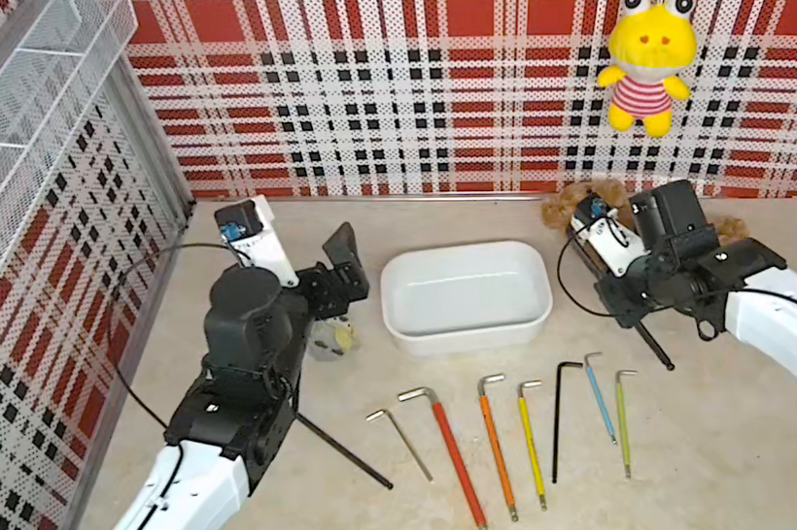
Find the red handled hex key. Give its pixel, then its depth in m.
(445, 430), 0.957 m
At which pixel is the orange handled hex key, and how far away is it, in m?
(497, 447), 0.943 m
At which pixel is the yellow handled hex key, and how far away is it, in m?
(530, 435), 0.955 m
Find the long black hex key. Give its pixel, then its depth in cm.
(299, 415), 97.7 cm
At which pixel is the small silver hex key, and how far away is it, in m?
(381, 412), 0.977 m
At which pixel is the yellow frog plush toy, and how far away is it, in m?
(651, 40), 0.929 m
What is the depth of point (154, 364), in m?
1.05
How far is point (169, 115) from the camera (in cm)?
115.1
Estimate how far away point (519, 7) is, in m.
1.00
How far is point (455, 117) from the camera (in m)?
1.17
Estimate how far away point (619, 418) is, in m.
0.98
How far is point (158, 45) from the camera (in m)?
1.04
